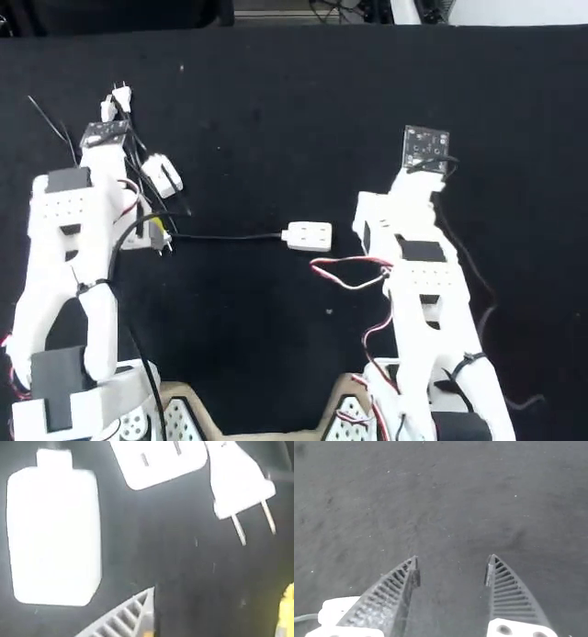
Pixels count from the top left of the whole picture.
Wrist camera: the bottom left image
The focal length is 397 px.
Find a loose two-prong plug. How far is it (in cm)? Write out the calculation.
Position in the image: (235, 484)
Edges: (210, 478), (260, 469)
Span in the image = √((260 - 210)² + (478 - 469)²) = 51 px
Physical span ≈ 1.9 cm
Depth = focal length × physical span / span in the image = 397 × 1.9 / 51 = 14.8 cm
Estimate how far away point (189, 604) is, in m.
0.174
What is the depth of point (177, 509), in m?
0.158
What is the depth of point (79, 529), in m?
0.140
